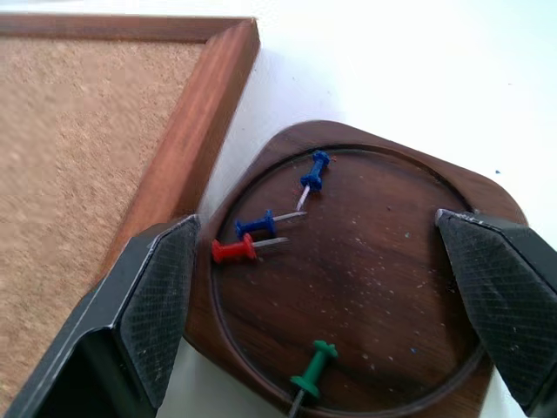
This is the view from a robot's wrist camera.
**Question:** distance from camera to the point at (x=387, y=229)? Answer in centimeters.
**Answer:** 10.7 centimeters

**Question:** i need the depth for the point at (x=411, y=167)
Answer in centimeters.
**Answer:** 11.7 centimeters

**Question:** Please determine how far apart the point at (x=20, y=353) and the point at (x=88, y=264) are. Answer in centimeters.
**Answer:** 3.2 centimeters

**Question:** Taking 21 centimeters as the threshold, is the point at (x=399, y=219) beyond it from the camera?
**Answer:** no

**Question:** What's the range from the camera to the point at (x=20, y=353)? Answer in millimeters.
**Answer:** 103 millimeters

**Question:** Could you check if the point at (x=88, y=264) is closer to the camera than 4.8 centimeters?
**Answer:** no

